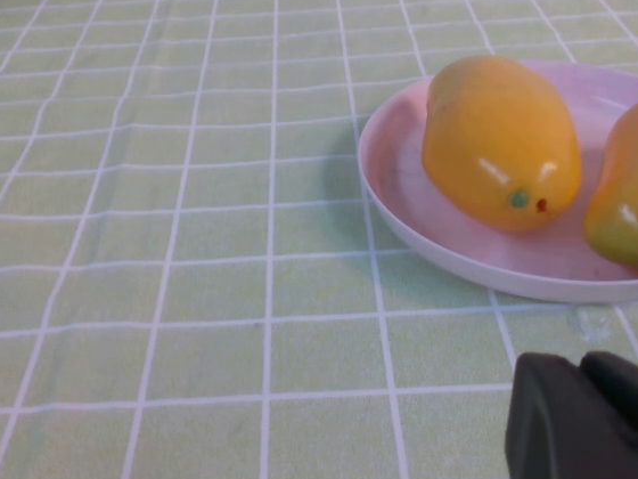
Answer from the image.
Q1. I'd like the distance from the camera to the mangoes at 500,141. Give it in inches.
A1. That's 11 in.

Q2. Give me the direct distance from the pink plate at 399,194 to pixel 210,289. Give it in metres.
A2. Around 0.11 m, point to point.

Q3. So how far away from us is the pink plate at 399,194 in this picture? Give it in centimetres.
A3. The camera is 35 cm from the pink plate at 399,194.

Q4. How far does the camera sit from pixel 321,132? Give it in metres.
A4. I'd estimate 0.41 m.

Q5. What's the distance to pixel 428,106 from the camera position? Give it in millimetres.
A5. The camera is 346 mm from pixel 428,106.

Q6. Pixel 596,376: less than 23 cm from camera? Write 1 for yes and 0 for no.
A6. 1

